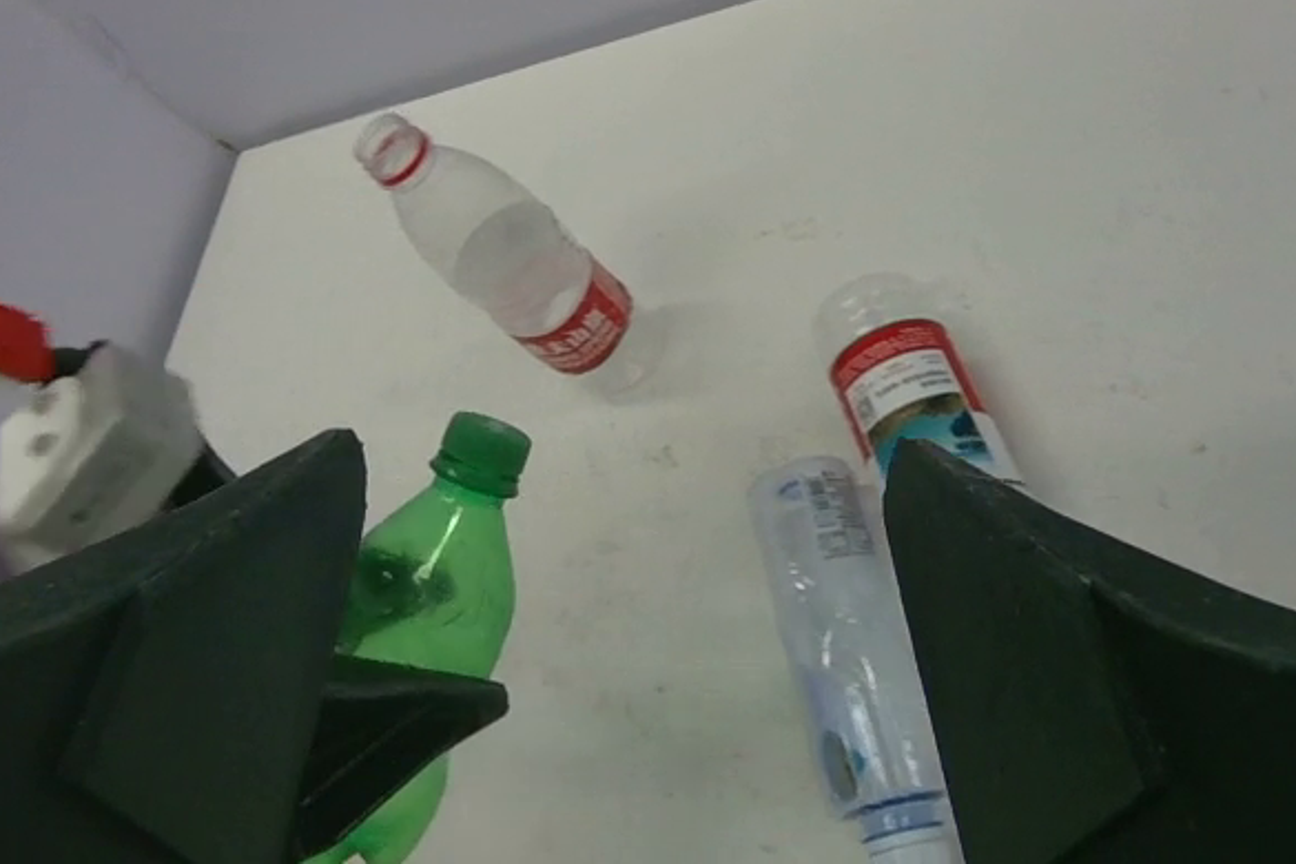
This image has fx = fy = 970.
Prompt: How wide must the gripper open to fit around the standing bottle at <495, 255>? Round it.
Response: approximately 6 centimetres

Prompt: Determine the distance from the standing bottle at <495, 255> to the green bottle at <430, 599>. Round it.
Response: approximately 21 centimetres

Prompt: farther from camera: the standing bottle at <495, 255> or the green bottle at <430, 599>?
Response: the standing bottle

